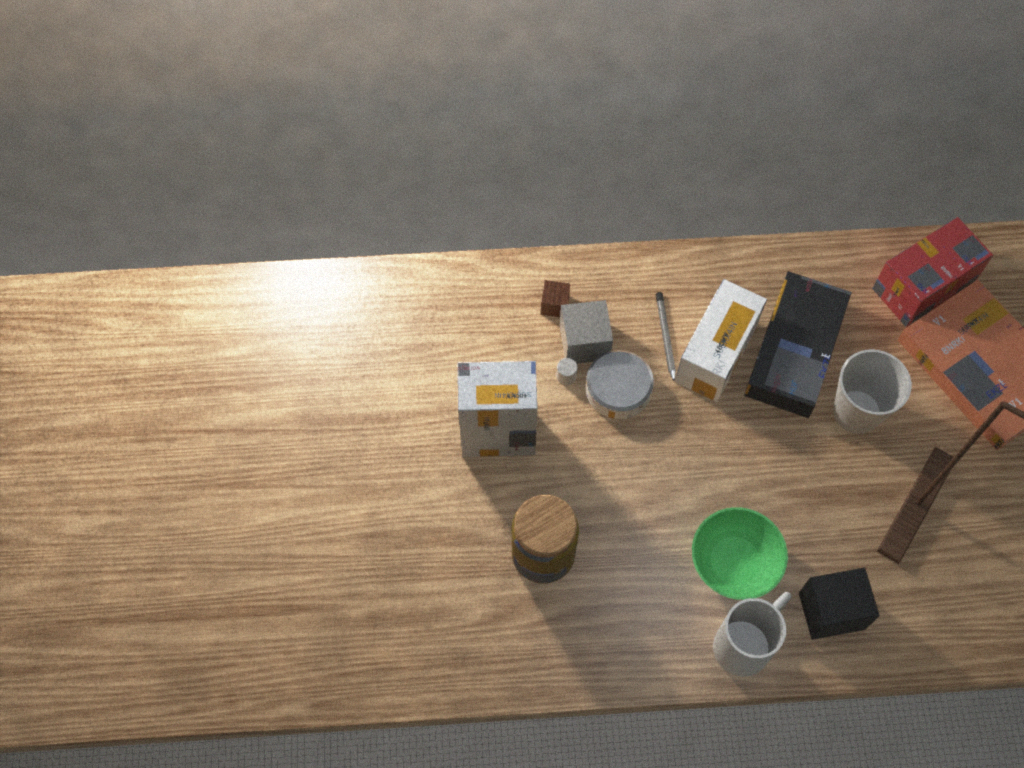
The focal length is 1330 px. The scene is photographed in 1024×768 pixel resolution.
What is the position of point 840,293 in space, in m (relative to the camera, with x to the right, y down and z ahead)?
(0.427, -0.118, 1.735)

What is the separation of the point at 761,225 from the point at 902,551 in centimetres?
82.5

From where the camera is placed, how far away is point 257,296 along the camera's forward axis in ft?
5.83

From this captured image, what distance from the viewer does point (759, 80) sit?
1.92 metres

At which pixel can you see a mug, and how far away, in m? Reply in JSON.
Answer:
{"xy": [750, 635], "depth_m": 1.587}

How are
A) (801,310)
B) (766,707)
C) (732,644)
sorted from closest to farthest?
(732,644), (801,310), (766,707)

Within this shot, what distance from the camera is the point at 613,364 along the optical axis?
1697 mm

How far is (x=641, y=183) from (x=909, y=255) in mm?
549

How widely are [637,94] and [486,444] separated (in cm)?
60.6

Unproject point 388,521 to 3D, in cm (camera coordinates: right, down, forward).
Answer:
(-15.3, 17.0, 164.8)

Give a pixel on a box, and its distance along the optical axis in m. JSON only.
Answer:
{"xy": [720, 340], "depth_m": 1.667}

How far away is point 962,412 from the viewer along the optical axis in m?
1.71

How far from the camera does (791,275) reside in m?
1.75

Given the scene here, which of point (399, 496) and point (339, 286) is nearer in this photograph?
point (399, 496)

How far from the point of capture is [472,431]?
1.60 m

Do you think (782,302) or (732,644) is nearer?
(732,644)

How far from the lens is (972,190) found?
7.322ft

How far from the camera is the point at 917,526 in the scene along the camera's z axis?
163.4cm

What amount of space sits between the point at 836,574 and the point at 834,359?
31.9 cm
